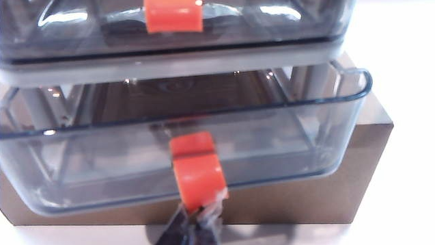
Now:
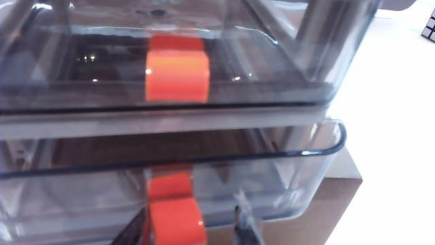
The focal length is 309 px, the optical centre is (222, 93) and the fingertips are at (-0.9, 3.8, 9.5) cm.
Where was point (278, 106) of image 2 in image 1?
[288, 44]
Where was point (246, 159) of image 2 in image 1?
[263, 109]
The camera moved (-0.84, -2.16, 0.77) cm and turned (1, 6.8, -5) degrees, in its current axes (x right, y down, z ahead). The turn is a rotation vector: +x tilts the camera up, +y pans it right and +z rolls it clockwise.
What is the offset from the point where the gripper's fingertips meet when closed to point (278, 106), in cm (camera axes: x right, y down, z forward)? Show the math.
Match in image 1: (288, 44)
Lens distortion: small
Corrected for the turn = (288, 44) rotated by (-1, -6.8, 5) degrees = (254, 55)
Shift in y = 55 - 106 = -51 px
Pixels from centre = 55 - 93 = -38 px
Depth = (focal length * move down - pixels from centre * move ahead) / shift = (309 * (-2.16) - (-38) * 0.77) / (-51) = (-667.44 - (-29.26)) / (-51) = -638.18 / (-51) = 12.5 cm
Right of the camera = (x - centre x) * depth / focal length = (278 - 222) * 12.5 / 309 = 2.3 cm
Down from the camera = (y - centre y) * depth / focal length = (106 - 93) * 12.5 / 309 = 0.5 cm
From the fingertips = (right, down, depth) - fingertips = (2.3, 0.5, 12.5) - (-0.9, 3.8, 9.5) = (3.2, -3.3, 3.0) cm
Between the fingers? no
